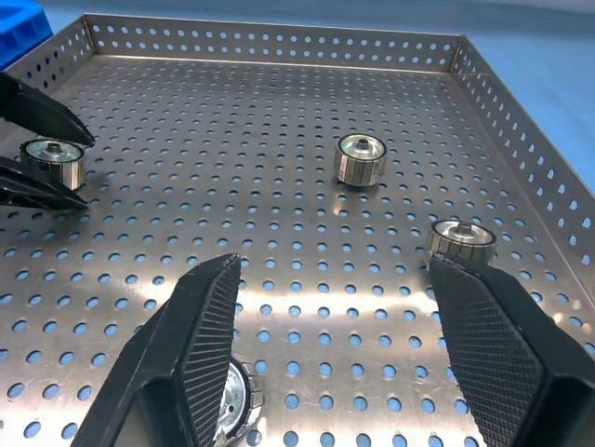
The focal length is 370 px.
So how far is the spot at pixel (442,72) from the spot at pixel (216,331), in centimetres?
46.1
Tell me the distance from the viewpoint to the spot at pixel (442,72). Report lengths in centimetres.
44.0
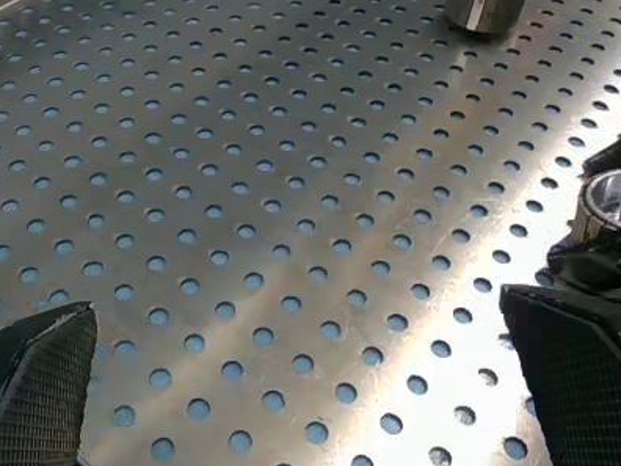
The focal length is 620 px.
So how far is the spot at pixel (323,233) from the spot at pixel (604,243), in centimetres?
8.9
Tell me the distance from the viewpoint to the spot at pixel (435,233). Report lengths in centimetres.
22.8
